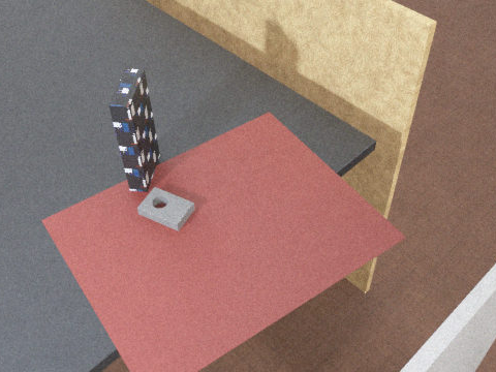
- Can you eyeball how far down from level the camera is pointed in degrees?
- 48 deg
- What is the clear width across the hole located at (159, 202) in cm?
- 2.8 cm
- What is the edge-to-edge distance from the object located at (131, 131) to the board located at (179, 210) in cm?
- 1.5 cm
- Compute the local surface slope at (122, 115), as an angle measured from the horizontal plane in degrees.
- 90 deg
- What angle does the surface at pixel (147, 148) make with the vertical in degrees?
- 0 deg
